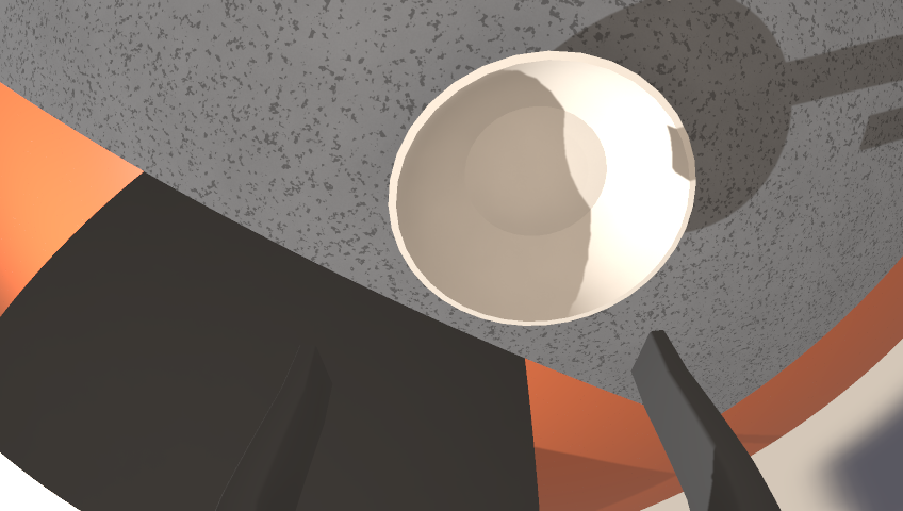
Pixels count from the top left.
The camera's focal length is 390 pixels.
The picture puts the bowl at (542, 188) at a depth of 18 cm.
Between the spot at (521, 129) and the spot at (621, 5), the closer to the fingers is the spot at (521, 129).
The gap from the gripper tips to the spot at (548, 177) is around 9 cm.
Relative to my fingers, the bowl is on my right.
